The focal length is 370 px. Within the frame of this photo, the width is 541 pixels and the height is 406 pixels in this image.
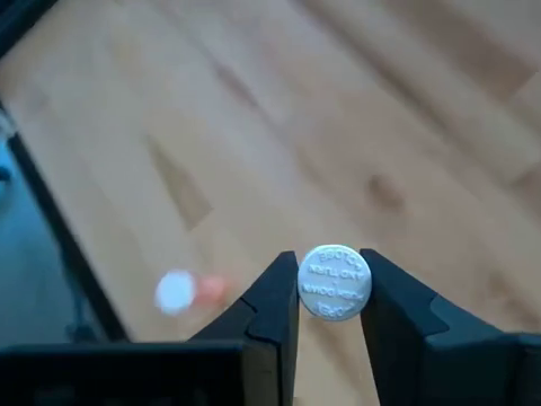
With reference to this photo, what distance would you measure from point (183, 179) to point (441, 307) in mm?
306

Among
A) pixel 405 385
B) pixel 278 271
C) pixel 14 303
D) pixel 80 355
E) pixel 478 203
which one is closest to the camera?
pixel 80 355

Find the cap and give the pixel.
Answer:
(308, 285)

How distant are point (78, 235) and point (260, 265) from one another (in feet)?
0.651

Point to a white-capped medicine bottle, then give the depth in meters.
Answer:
[334, 281], 0.090 meters

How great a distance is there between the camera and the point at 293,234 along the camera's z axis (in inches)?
11.91

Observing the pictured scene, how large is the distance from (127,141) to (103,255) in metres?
0.116

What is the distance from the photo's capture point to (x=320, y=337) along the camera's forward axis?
0.279 m

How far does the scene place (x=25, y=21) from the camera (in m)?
0.456

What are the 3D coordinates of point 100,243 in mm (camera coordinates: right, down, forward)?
(-165, 39, 365)

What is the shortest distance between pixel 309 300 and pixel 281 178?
0.755 ft

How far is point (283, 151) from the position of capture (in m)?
0.320

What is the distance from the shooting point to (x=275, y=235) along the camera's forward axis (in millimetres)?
308

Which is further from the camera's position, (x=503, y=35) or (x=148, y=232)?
(x=148, y=232)

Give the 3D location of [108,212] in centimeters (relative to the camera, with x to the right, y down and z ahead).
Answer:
(-15.9, 1.0, 37.0)

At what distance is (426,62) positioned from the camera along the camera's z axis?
29.3 centimetres

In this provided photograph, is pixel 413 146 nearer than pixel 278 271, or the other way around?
pixel 278 271

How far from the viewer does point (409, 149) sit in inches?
11.19

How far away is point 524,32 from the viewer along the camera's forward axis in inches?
10.69
